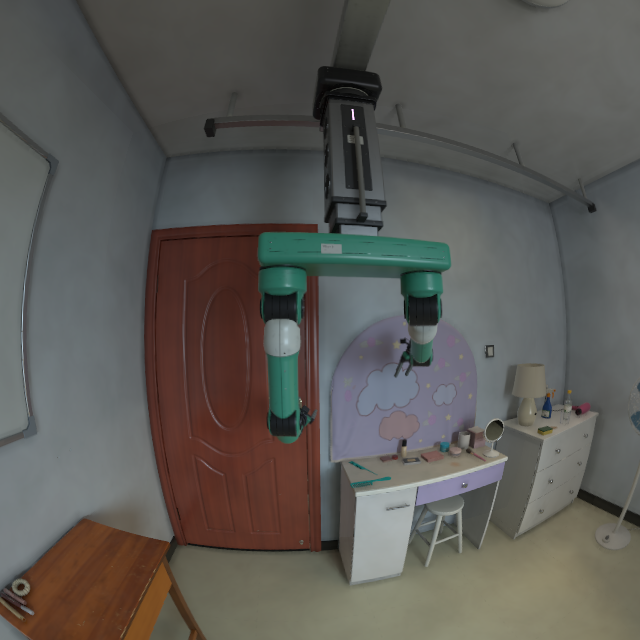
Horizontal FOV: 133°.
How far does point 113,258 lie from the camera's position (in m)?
1.03

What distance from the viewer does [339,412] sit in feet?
4.76

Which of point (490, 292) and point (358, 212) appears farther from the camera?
point (490, 292)

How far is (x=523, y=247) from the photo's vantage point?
1.72 meters

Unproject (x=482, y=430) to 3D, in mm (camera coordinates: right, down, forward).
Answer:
(1011, 688, 1422)

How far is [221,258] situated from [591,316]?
276.3cm

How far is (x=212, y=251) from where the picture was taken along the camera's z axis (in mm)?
1445

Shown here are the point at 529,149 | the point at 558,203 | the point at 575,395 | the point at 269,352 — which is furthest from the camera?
the point at 558,203

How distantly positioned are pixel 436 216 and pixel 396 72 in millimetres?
971

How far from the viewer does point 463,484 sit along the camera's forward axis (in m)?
1.15

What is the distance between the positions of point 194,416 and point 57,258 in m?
1.08

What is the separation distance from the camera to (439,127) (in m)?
1.22

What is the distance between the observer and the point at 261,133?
1.34 metres

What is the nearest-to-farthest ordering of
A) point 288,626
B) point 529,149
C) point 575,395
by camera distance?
point 288,626 → point 529,149 → point 575,395

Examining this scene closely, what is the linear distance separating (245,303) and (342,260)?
36.30 inches

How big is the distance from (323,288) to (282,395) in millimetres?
919

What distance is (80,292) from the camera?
0.80 m

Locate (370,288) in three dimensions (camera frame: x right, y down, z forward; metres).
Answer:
(0.286, -0.178, 1.540)

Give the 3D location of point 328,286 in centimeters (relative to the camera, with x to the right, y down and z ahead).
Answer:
(4.7, -18.4, 151.2)

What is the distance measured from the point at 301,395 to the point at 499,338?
4.547ft

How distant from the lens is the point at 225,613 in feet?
2.59

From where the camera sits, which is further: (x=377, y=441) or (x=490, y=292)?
(x=490, y=292)

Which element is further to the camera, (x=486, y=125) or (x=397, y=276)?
(x=486, y=125)
